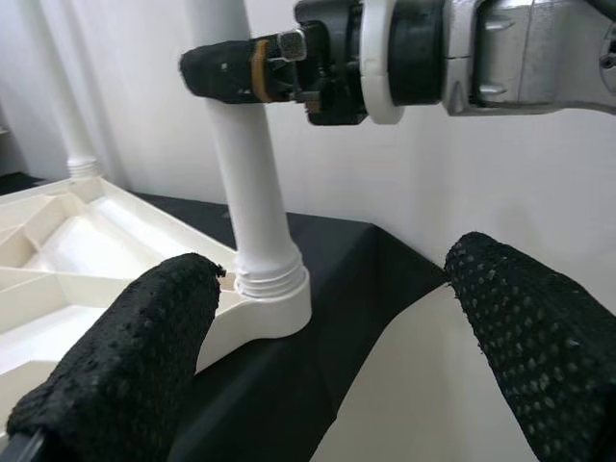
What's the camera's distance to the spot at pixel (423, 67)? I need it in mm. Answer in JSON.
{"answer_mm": 167}
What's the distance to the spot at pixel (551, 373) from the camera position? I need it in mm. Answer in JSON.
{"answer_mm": 65}
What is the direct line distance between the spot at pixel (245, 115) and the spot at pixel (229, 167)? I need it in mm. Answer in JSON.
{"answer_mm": 36}
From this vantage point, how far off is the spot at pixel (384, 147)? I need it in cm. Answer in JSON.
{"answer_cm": 44.3}
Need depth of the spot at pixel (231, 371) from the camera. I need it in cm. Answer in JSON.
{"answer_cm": 24.9}
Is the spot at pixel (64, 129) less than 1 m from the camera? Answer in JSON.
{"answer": true}
